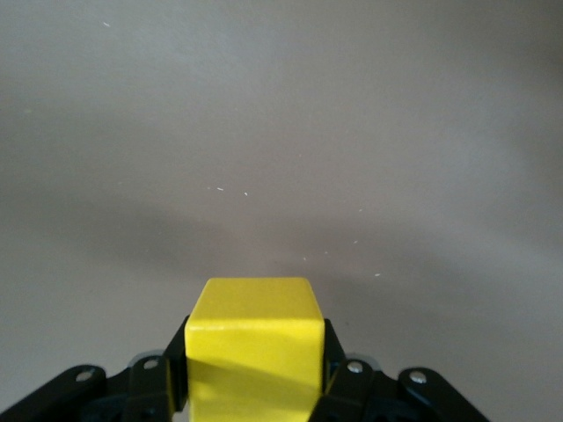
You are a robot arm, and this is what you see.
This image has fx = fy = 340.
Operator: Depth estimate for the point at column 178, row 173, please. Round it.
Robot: Approximately 28 cm
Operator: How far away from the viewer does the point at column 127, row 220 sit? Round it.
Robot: Approximately 29 cm
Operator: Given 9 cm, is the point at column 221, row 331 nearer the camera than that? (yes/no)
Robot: No
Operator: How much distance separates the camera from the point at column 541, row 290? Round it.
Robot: Approximately 29 cm
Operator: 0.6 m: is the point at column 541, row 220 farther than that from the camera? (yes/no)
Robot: No
